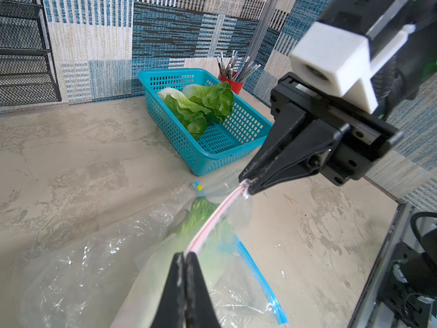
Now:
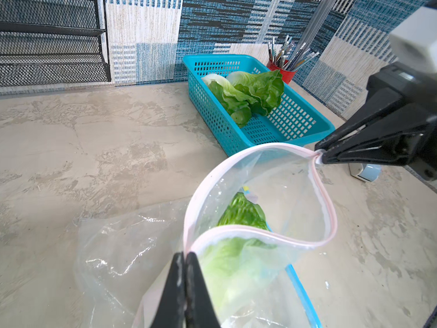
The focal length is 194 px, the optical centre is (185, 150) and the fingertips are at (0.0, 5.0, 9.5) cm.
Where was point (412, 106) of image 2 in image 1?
[317, 123]
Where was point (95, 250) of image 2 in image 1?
[48, 285]
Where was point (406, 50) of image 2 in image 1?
[306, 70]
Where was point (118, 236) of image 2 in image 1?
[75, 264]
